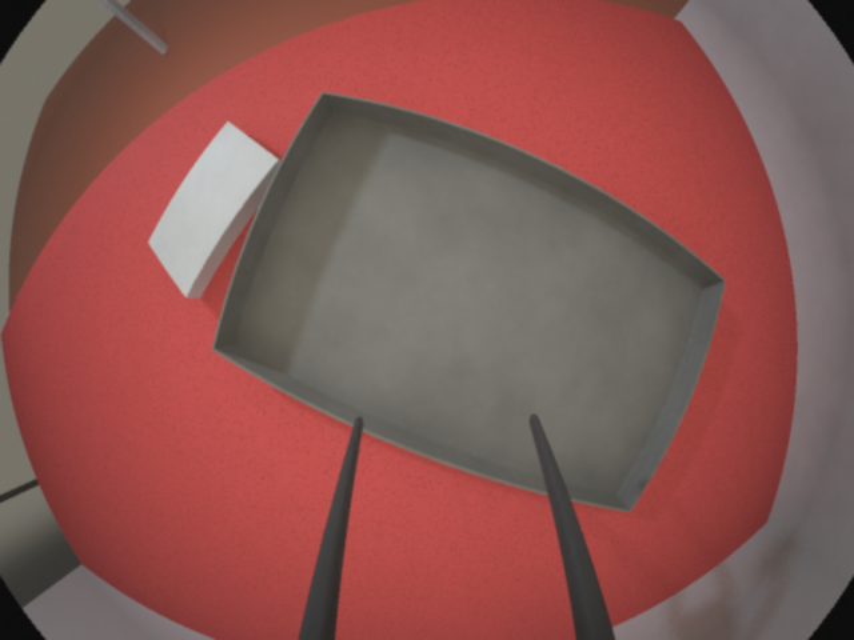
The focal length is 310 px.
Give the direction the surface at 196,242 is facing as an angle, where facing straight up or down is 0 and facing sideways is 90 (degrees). 0
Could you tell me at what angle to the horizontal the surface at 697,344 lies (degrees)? 90
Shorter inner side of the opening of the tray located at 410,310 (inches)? 9
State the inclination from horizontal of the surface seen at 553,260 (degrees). 0
